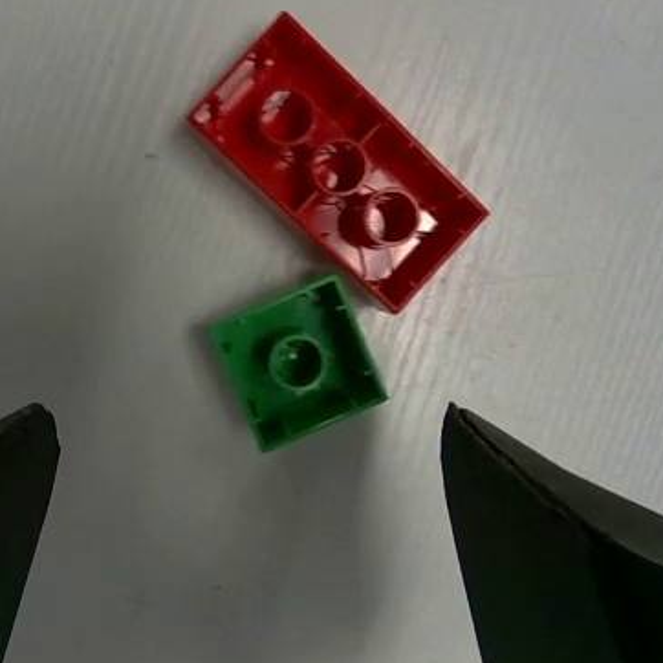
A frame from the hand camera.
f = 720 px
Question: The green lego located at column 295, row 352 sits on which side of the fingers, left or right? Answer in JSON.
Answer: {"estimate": "right"}

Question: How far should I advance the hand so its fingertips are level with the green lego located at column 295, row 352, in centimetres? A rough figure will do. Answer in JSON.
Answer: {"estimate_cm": 2}

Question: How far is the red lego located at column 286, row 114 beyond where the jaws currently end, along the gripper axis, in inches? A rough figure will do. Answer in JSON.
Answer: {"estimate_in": 2}

